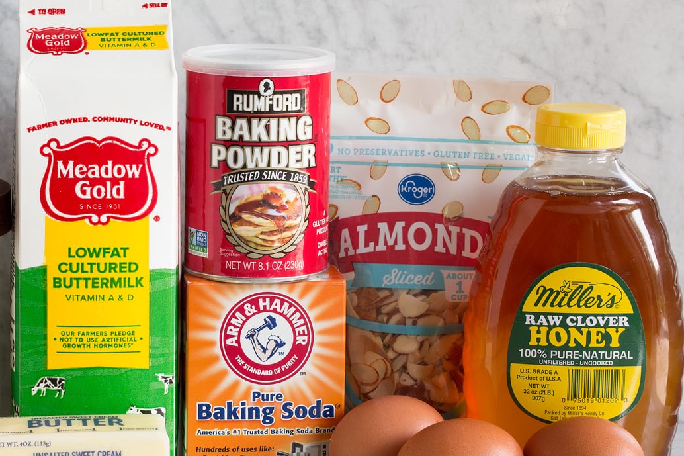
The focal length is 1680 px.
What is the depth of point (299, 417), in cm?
78.9
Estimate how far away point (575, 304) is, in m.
0.769
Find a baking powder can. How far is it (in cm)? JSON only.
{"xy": [257, 161], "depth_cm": 76.0}
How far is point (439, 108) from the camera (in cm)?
82.2
